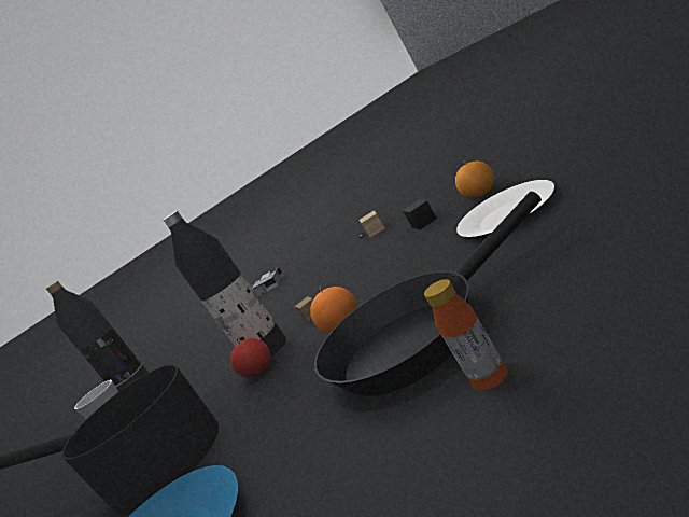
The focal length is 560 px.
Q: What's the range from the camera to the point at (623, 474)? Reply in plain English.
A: The estimated depth of the point at (623, 474) from the camera is 41.5 centimetres.
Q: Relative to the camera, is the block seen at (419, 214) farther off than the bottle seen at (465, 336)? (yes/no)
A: yes
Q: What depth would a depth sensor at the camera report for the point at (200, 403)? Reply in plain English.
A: Looking through the camera, the point at (200, 403) is about 86.9 centimetres away.
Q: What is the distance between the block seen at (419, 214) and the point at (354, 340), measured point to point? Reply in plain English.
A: The estimated distance from the point at (354, 340) to the block seen at (419, 214) is 42.9 centimetres.
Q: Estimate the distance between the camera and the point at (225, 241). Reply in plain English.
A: The point at (225, 241) has a depth from the camera of 272.7 centimetres.
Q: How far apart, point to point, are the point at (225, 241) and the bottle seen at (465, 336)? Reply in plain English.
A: Measured point to point, the point at (225, 241) and the bottle seen at (465, 336) are 227.5 centimetres apart.
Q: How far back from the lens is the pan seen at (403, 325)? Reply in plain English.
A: The scene depth at the pan seen at (403, 325) is 82.7 centimetres.
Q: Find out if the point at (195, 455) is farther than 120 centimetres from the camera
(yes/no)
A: no
